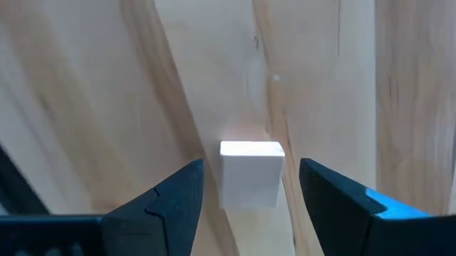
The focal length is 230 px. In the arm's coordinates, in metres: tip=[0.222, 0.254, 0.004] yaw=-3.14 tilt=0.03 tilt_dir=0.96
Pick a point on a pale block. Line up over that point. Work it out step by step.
Pale block: pixel (249, 174)
Going straight down, the gripper lands at: (254, 168)
Gap right in the picture ≈ -0.002 m
Gap up in the picture ≈ -0.003 m
Picture right, in the arm's axes = (cos(yaw), sin(yaw)) = (cos(-3.14), sin(-3.14)) = (-1.000, -0.002)
Picture up, in the arm's axes = (-sin(yaw), cos(yaw)) = (0.002, -1.000)
Move = gap right * picture right + gap up * picture up = -0.002 * (-1.000, -0.002) + (-0.003) * (0.002, -1.000) = (0.002, 0.003) m
Target = tip + move = (0.222, 0.254) + (0.002, 0.003) = (0.224, 0.257) m
Distance to move = sqrt(0.002^2 + 0.003^2) = 0.004 m
Already lined up (within 0.02 m)? 0.004 < 0.02, so yes
